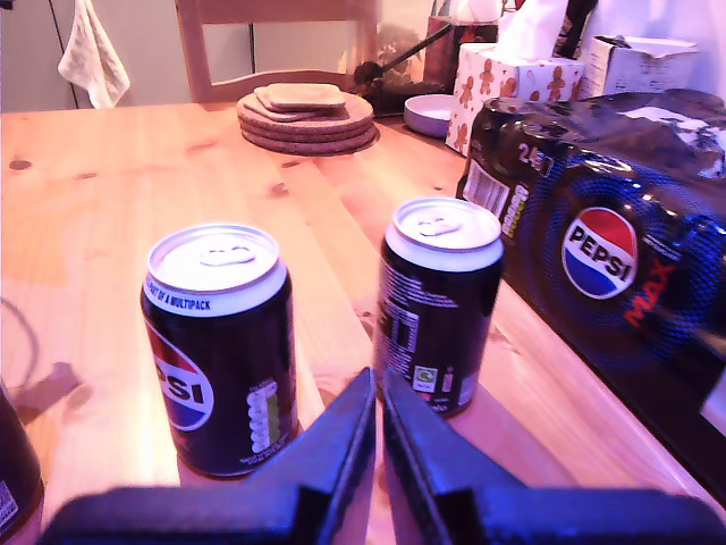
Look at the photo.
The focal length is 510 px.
Query: open gripper how much for the can at (218, 286)? I need it in millimeters. Answer in JSON.
Result: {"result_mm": 61}
Query: If I'm looking through this camera, how far away is the can at (218, 286)? I need it in millimeters. Answer in JSON.
Result: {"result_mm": 203}
Query: How long is the can at (218, 286) please? I need it in millimeters. Answer in JSON.
Result: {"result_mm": 125}
